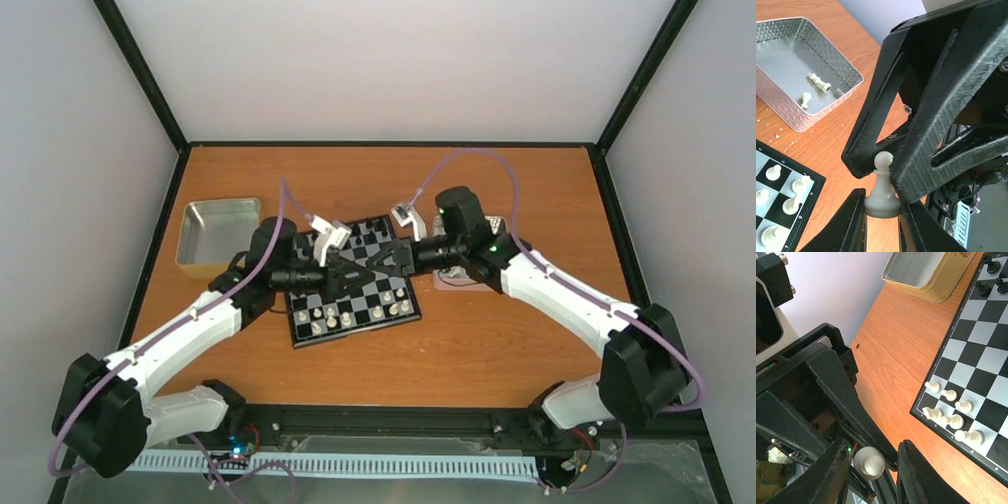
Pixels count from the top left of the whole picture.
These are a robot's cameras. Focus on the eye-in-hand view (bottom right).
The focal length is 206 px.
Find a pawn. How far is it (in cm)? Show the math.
Location: (870, 463)
Endpoints: (859, 450), (880, 475)
Apparent size = √((880 − 859)² + (475 − 450)²) = 33 px
Actual size ≈ 1.5 cm
Depth = focal length × actual size ÷ apparent size = 206 × 1.5 ÷ 33 = 9.4 cm
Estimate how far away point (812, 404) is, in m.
0.154
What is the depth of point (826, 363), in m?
0.122
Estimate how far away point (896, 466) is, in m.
0.103
